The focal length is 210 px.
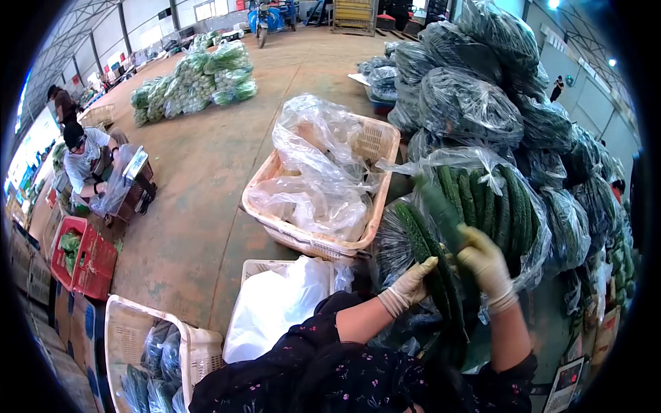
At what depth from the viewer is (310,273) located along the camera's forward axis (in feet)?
2.271

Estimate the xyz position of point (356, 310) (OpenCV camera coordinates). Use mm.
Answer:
(58, 206, 357)

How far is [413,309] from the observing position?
1.936 feet

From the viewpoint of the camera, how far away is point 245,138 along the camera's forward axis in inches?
54.51

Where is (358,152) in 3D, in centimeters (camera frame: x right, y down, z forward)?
(18.5, -27.5, 115.4)

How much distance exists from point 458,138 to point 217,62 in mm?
1936

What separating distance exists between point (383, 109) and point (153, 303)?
2.077m

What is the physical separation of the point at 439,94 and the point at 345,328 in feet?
2.542

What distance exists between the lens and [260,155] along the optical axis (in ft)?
4.336

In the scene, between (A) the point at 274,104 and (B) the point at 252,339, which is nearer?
(B) the point at 252,339

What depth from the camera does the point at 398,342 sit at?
0.654 m

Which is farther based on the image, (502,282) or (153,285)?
(153,285)

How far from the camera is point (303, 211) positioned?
61.8 cm

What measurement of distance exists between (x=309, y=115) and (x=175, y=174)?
3.450ft

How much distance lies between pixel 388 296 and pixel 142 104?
2.846 m

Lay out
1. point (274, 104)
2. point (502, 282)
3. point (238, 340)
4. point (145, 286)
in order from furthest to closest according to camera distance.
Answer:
point (274, 104)
point (145, 286)
point (238, 340)
point (502, 282)

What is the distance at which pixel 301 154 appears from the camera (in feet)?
2.486

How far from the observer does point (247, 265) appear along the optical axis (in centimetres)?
75.0

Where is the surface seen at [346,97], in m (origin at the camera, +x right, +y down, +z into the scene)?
(0.201, -0.978, 1.809)

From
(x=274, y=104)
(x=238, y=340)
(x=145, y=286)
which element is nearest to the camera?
(x=238, y=340)

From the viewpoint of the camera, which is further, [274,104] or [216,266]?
[274,104]

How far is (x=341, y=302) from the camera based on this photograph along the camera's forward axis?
428mm

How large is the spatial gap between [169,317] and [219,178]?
0.955 meters
